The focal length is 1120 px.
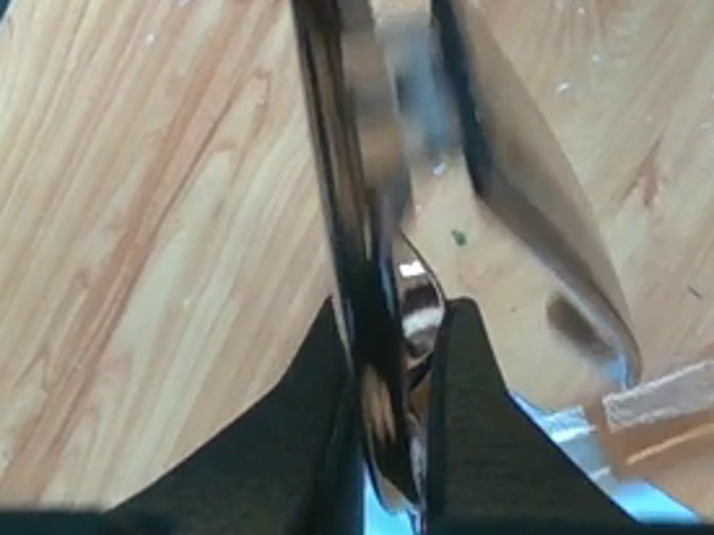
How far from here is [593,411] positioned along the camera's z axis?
39.4 cm

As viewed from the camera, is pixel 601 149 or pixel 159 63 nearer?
pixel 159 63

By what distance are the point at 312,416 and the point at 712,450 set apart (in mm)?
334

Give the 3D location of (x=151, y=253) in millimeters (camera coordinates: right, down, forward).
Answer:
(-63, -5, 356)

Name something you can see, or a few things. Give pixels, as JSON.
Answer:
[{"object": "sunglasses", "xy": [331, 120]}]

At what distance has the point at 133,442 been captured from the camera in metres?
0.376

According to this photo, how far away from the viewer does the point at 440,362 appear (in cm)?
12.1

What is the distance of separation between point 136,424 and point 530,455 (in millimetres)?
296

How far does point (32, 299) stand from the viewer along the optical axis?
357 mm

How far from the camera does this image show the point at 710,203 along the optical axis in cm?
37.3

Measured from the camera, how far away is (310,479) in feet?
0.292

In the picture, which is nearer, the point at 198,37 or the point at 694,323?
the point at 198,37

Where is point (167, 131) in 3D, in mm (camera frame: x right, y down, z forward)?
(-57, -42, 344)

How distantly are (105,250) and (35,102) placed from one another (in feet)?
0.164

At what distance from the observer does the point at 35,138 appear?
0.340 meters

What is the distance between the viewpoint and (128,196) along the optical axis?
34.9cm

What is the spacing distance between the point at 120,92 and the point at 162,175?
0.028m
